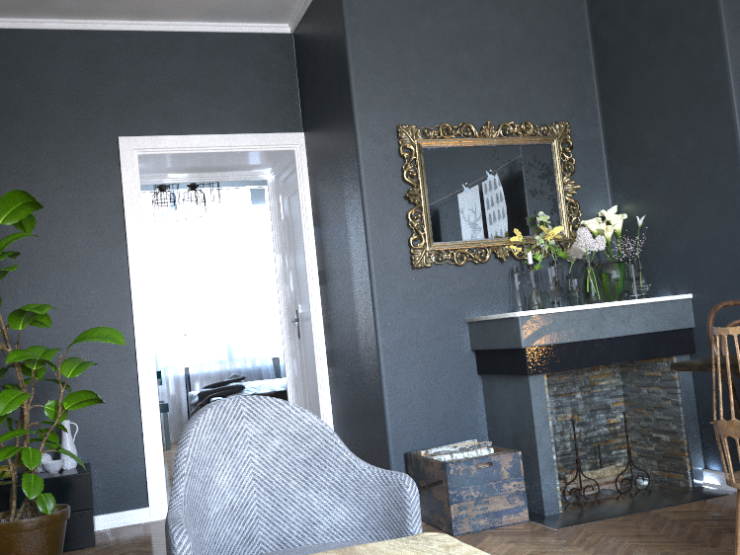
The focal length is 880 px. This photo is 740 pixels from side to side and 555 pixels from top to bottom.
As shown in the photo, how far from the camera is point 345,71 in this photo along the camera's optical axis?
468 cm

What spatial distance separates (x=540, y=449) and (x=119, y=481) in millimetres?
2518

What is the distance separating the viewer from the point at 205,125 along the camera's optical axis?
5511 millimetres

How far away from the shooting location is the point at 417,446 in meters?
4.53

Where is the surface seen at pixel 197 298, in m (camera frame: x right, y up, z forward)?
(-1.92, -0.23, 9.86)

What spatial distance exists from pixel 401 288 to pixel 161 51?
2.25 m

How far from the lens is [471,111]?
480cm

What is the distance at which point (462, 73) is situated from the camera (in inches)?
189

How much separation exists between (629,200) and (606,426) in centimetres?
126

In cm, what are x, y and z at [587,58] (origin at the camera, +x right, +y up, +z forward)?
(127, 128, 505)

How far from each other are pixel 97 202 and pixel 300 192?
1232 mm

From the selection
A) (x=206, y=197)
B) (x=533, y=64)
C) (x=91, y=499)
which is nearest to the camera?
(x=91, y=499)

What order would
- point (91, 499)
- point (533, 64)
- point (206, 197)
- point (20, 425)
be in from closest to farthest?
1. point (20, 425)
2. point (91, 499)
3. point (533, 64)
4. point (206, 197)

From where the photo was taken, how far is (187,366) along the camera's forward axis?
985 cm

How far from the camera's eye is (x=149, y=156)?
18.7 ft

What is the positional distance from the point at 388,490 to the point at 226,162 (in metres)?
4.20

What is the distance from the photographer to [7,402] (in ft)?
12.6

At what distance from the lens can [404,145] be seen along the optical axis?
15.2 feet

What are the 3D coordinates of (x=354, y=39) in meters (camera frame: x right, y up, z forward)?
(-0.08, 1.26, 4.63)

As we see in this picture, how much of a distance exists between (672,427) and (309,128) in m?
2.78

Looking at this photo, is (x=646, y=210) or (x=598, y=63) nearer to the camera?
(x=646, y=210)

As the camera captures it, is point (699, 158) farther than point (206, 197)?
No

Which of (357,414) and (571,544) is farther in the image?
(357,414)
